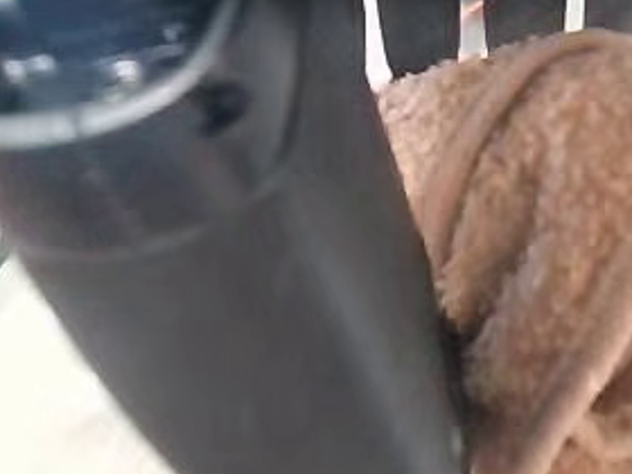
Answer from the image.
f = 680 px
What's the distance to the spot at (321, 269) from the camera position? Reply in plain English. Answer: The spot at (321, 269) appears at a camera distance of 65 millimeters.
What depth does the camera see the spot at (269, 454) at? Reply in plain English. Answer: From where the picture was taken, the spot at (269, 454) is about 73 millimeters away.
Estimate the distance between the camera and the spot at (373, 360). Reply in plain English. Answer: The spot at (373, 360) sits 69 millimeters from the camera.
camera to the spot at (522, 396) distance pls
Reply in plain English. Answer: The camera is separated from the spot at (522, 396) by 67 millimeters.
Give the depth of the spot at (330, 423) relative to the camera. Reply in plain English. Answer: The depth of the spot at (330, 423) is 71 millimeters.
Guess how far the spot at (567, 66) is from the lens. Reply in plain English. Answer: The spot at (567, 66) sits 66 millimeters from the camera.
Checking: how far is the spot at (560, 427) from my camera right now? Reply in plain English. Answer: Relative to the camera, the spot at (560, 427) sits at a depth of 66 millimeters.
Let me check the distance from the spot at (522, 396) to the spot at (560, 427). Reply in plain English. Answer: The direct distance between the spot at (522, 396) and the spot at (560, 427) works out to 5 millimeters.
